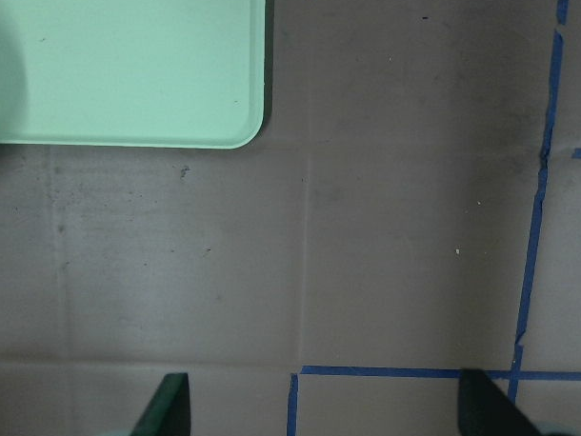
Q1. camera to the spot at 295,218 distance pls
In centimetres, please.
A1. 44 centimetres

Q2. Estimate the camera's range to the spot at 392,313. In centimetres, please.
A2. 46 centimetres

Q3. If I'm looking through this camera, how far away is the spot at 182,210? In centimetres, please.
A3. 44 centimetres

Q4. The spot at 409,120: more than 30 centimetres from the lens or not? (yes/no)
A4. yes

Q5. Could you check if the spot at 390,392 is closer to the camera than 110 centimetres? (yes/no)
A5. yes

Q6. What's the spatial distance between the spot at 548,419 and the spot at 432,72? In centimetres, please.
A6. 39 centimetres

